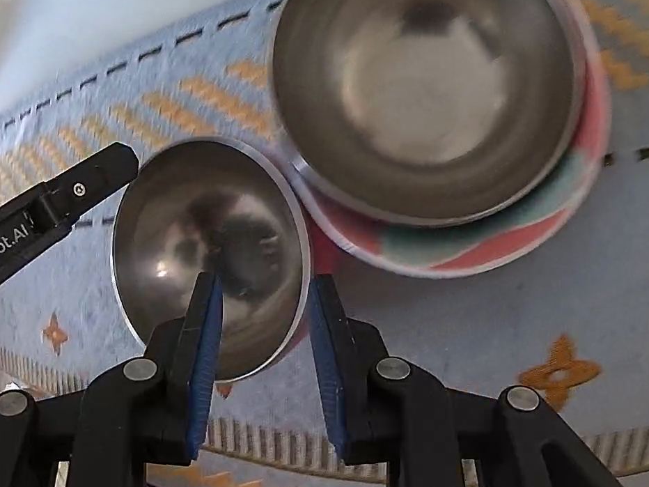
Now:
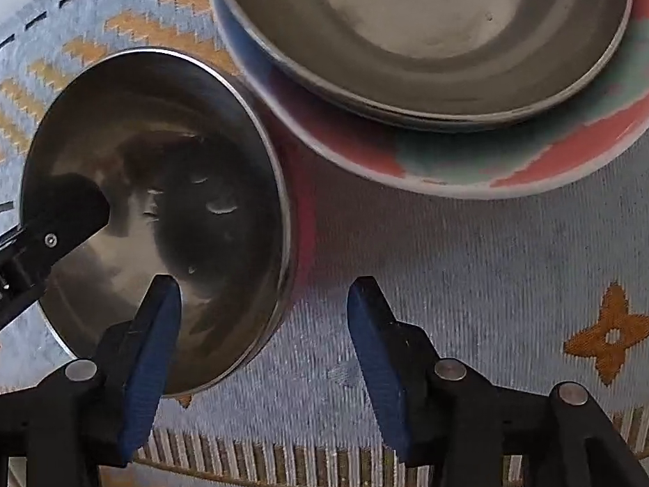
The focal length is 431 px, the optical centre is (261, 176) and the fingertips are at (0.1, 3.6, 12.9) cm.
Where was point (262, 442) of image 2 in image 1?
[281, 429]
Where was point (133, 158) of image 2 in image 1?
[201, 210]
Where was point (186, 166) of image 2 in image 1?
[239, 220]
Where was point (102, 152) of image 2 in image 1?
[178, 205]
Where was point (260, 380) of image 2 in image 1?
[286, 380]
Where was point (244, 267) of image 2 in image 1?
[277, 293]
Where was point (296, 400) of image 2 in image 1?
[310, 398]
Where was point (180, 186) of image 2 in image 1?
[234, 234]
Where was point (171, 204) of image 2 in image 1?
[227, 246]
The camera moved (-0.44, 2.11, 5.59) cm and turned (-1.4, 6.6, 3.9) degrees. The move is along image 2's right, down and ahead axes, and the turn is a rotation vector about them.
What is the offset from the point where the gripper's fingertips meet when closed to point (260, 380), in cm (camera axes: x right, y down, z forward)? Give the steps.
In image 1: (286, 380)
Lens distortion: too large to triangulate
Depth by eye ≈ 17.5 cm
Right of the camera ≈ 0.0 cm
Down from the camera ≈ 9.0 cm
From the fingertips = (right, down, depth) - fingertips = (0.0, 9.0, 17.5) - (0.1, 3.6, 12.9) = (-0.1, 5.4, 4.6) cm
Between the fingers? no
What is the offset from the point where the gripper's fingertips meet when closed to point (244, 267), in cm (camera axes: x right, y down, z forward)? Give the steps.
In image 1: (277, 293)
Lens distortion: too large to triangulate
Depth by eye ≈ 16.0 cm
Right of the camera = (x - centre x) × depth / focal length = (244 - 261) × 16.0 / 431 = -0.6 cm
Down from the camera = (y - centre y) × depth / focal length = (267 - 176) × 16.0 / 431 = 3.4 cm
From the fingertips = (right, down, depth) - fingertips = (-0.6, 3.4, 16.0) - (0.1, 3.6, 12.9) = (-0.7, -0.2, 3.1) cm
Between the fingers? no
